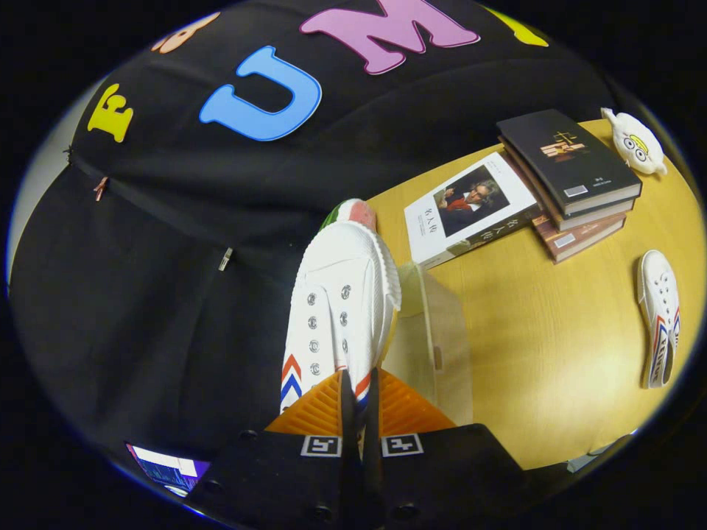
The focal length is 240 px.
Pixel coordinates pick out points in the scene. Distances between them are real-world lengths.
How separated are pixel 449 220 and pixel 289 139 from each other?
21.00 inches

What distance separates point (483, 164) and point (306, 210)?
64.7 cm

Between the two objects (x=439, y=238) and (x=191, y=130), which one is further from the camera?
(x=191, y=130)

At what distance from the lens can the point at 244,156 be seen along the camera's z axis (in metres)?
0.648

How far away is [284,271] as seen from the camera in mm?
1099

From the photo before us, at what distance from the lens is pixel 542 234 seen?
29.9 centimetres

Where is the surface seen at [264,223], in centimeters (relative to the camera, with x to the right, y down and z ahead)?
(-35.6, -19.3, 91.3)

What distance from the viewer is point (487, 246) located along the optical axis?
0.408 m

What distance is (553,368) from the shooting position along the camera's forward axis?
23.0cm

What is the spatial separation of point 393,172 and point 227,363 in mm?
986

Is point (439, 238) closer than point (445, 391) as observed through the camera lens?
No

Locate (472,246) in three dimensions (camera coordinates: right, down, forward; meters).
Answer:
(0.218, -0.041, 0.405)

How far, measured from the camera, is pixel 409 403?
0.093m

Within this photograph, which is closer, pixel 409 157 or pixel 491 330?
pixel 491 330

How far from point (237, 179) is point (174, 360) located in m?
0.763

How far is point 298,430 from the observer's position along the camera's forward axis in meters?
0.073

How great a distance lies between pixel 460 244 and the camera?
40.5cm
